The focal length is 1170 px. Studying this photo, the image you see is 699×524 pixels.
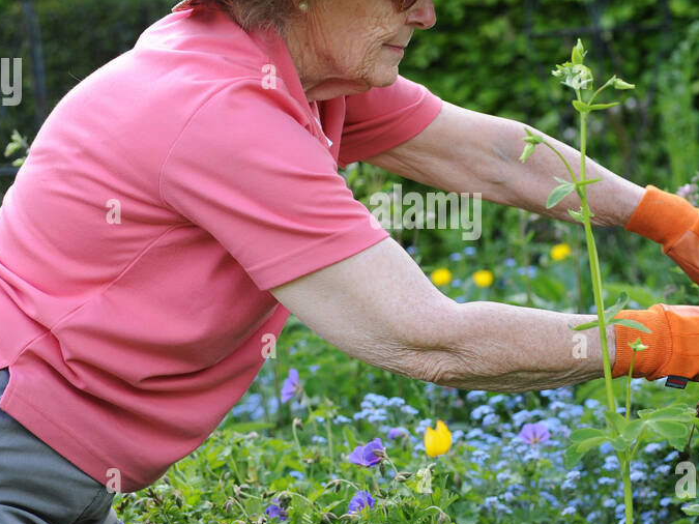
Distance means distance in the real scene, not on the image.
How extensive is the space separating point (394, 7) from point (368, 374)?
1.88 meters

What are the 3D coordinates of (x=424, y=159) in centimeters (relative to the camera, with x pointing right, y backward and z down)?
(16, -257, -22)

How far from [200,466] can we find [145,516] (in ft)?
1.19

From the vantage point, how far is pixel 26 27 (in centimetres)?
799

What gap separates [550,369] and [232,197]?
0.56 meters

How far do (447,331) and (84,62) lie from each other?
21.5ft

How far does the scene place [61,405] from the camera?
194 cm

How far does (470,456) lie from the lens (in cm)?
292

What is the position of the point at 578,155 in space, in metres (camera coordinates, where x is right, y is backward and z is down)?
(0.45, -2.29, -0.21)

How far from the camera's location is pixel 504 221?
5227 mm

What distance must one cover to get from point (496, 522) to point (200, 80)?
4.39 feet

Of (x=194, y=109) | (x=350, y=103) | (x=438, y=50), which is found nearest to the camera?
(x=194, y=109)

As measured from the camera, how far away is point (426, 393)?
3.49 m

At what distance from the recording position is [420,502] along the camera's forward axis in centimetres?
233

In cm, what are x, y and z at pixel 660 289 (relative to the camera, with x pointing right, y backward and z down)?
(112, -415, 10)

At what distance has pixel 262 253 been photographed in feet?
5.79

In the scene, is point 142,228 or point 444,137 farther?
point 444,137

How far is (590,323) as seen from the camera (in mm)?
1728

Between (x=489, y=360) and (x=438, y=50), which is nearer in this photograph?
(x=489, y=360)

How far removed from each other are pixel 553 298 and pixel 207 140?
2.63 metres

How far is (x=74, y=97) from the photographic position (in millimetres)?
1976

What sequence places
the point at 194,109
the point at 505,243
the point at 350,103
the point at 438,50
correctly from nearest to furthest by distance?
the point at 194,109, the point at 350,103, the point at 505,243, the point at 438,50

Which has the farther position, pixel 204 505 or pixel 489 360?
pixel 204 505
